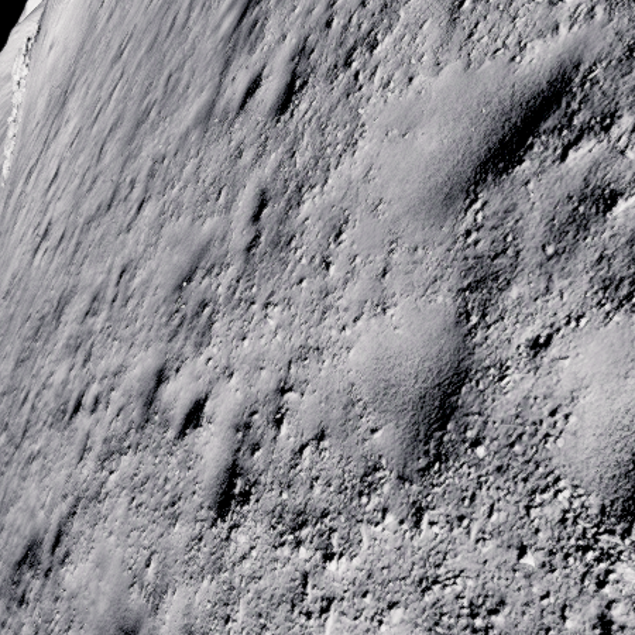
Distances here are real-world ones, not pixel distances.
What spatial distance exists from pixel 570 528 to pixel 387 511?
104 centimetres

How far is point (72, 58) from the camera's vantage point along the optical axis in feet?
70.6

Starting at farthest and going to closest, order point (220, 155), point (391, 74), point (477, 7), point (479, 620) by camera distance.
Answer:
point (220, 155), point (391, 74), point (477, 7), point (479, 620)

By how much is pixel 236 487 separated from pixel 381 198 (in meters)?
2.70

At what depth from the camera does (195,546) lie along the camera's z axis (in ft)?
13.8

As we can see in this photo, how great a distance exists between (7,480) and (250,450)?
8953 mm

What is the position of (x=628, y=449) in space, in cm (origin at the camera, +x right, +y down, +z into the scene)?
(133, 56, 195)

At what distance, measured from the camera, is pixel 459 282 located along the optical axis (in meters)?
2.76

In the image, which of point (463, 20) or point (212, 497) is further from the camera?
point (212, 497)

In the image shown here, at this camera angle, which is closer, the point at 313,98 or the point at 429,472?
the point at 429,472

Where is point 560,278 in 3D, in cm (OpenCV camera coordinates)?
(126, -20, 231)

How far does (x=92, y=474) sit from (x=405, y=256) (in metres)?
5.71

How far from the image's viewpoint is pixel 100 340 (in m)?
7.77

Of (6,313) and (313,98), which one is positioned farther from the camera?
(6,313)

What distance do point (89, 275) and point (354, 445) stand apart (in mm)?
8213

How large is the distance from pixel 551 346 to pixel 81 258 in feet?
34.5

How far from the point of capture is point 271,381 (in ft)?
12.9

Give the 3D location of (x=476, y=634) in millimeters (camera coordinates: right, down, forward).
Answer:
(765, 1519, 2247)

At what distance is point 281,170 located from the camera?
4703 millimetres

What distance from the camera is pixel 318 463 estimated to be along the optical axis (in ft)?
10.8

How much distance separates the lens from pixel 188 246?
6029 millimetres

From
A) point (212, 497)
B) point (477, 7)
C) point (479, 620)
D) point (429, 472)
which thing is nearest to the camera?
point (479, 620)

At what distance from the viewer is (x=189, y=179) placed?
6.59m
